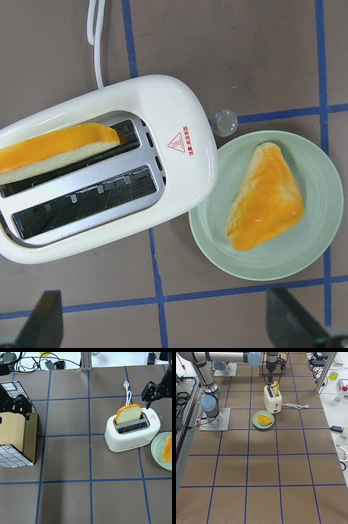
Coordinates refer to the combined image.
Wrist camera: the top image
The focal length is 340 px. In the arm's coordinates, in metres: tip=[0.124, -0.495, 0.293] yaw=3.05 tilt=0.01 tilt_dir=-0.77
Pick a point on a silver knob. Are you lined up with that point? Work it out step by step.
Silver knob: pixel (224, 120)
Going straight down, the gripper lands at: (152, 223)
Gap right in the image ≈ 0.066 m
Gap up in the image ≈ 0.088 m
Image right, in the arm's axes = (cos(yaw), sin(yaw)) = (cos(3.05), sin(3.05)) = (-0.996, 0.091)
Image up, in the arm's axes = (-sin(yaw), cos(yaw)) = (-0.091, -0.996)
Move = gap right * image right + gap up * image up = 0.066 * (-0.996, 0.091) + 0.088 * (-0.091, -0.996) = (-0.074, -0.082) m
Target = tip + move = (0.124, -0.495) + (-0.074, -0.082) = (0.050, -0.577) m
Distance to move = sqrt((-0.074)^2 + (-0.082)^2) = 0.110 m
Lined up (within 0.02 m)? 0.110 >= 0.02, so no
